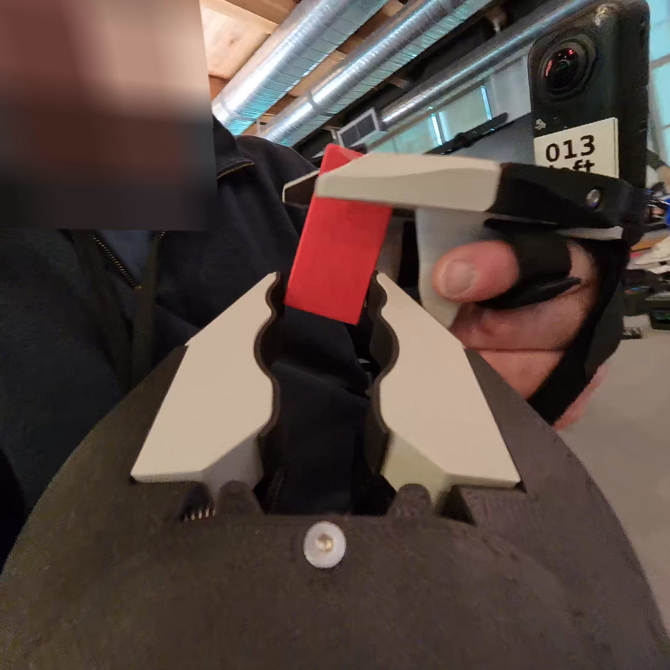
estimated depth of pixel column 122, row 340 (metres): 0.251
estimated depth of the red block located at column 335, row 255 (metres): 0.125
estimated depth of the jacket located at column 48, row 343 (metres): 0.233
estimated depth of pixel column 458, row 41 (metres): 3.995
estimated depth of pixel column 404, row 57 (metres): 3.074
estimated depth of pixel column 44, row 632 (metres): 0.043
